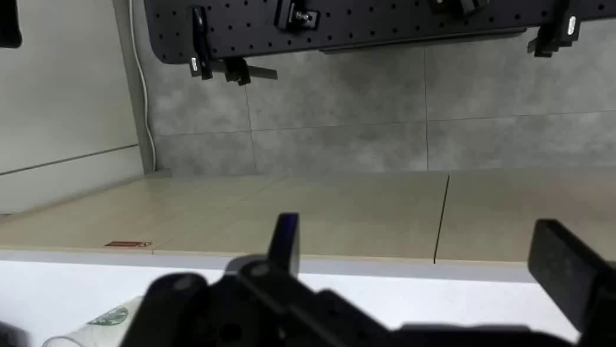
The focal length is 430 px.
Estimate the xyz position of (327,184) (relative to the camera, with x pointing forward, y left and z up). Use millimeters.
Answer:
(1206, -56, -33)

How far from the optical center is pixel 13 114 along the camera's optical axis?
1213mm

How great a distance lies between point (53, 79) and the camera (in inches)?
52.96

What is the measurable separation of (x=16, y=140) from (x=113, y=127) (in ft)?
1.23

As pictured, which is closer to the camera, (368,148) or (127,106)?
(368,148)

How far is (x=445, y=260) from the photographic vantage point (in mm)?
583

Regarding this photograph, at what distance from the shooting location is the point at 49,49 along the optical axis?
1.34 metres

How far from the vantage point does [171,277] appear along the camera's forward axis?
0.11 m

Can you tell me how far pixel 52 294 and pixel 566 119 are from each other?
1350mm

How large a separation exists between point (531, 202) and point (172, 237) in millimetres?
713

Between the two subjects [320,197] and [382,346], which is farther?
[320,197]

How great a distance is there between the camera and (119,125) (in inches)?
62.94

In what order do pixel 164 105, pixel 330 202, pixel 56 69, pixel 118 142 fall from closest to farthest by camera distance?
1. pixel 330 202
2. pixel 56 69
3. pixel 118 142
4. pixel 164 105

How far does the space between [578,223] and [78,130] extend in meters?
1.40

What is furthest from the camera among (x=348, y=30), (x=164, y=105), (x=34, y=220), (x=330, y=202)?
(x=164, y=105)

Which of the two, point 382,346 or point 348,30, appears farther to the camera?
point 348,30

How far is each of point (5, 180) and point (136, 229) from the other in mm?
516

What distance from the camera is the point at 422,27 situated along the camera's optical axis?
21.77 inches

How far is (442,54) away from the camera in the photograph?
1.33 m

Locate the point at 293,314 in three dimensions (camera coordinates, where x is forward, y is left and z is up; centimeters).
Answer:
(9.1, 0.3, -3.0)

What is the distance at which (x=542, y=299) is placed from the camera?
1.554ft

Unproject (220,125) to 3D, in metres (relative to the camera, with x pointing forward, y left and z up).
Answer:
(1.651, 0.325, 0.179)

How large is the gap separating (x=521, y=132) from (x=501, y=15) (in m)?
0.89
